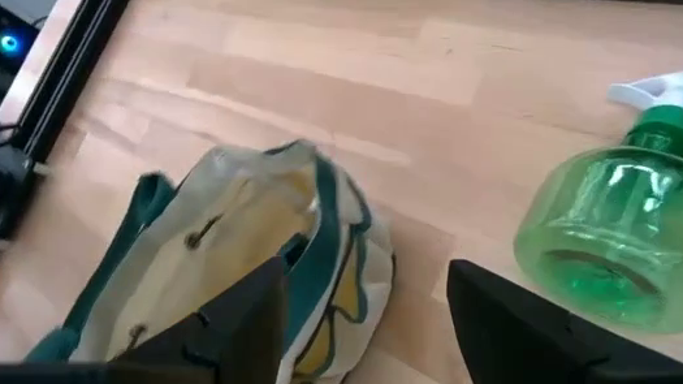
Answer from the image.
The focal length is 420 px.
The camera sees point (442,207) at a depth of 12.0 inches.
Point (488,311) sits 3.3 inches from the camera.
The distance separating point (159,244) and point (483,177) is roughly 8.5 inches.
